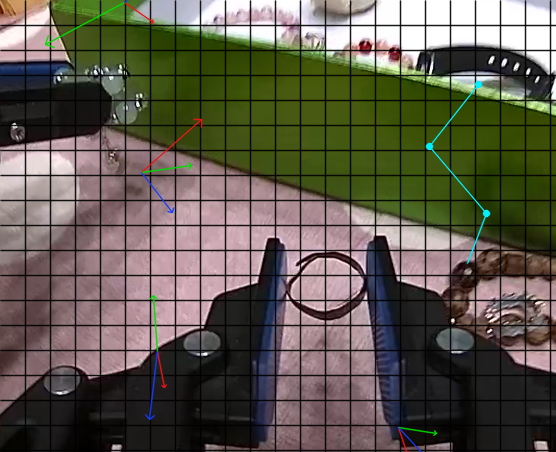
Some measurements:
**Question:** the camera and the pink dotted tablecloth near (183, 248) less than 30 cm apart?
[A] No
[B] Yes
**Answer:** [B] Yes

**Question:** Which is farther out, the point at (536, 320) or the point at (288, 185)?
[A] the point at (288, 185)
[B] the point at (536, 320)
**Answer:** [A] the point at (288, 185)

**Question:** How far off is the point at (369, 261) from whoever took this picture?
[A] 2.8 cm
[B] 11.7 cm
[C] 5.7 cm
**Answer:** [B] 11.7 cm

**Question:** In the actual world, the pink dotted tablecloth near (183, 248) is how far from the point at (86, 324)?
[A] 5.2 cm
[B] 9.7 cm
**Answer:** [A] 5.2 cm

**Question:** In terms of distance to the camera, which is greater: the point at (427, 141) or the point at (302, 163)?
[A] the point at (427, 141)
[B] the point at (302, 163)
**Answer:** [B] the point at (302, 163)

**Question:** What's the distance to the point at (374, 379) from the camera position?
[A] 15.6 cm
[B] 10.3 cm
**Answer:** [A] 15.6 cm

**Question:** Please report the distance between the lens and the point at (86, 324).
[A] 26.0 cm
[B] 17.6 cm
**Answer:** [B] 17.6 cm

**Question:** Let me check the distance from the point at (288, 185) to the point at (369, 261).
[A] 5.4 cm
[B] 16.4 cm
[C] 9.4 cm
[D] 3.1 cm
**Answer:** [C] 9.4 cm

